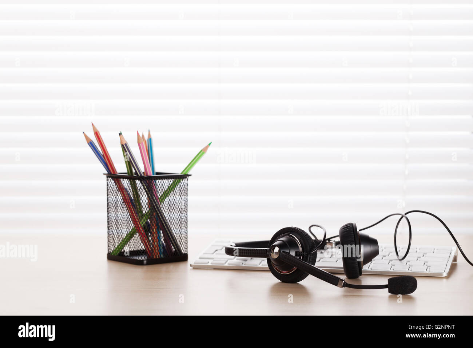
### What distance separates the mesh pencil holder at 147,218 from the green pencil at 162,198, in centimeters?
2.8 cm

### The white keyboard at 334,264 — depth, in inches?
34.1 in

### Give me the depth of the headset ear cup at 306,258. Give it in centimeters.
80.5 cm

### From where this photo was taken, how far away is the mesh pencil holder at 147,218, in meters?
0.884 m

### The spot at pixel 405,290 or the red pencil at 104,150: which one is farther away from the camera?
the red pencil at 104,150

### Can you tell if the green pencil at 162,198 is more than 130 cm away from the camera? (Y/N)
N

